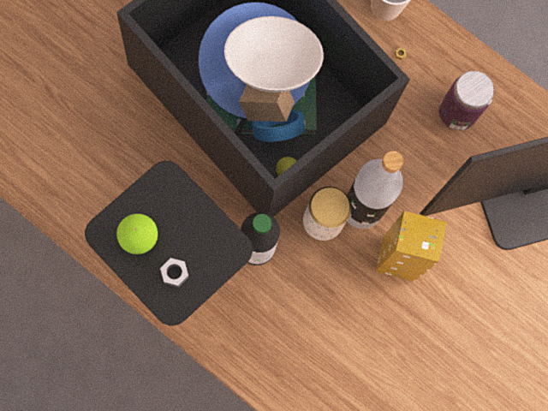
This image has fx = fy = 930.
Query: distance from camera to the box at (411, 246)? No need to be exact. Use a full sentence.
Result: The z-distance from the camera to the box at (411, 246) is 1.5 m.
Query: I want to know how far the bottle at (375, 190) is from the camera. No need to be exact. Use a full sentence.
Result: In this image, the depth of the bottle at (375, 190) is roughly 1.5 m.
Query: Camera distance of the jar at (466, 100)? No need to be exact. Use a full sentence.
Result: Along the camera's viewing axis, the jar at (466, 100) is 1.6 m out.
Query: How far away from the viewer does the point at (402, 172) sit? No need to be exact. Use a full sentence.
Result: The depth of the point at (402, 172) is 1.7 m.
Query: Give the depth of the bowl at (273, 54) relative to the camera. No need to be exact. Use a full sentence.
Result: The bowl at (273, 54) appears at a camera distance of 1.6 m.
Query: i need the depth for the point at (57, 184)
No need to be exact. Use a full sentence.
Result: From the viewpoint of this photo, the point at (57, 184) is 1.7 m away.
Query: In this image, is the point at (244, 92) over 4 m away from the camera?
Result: no
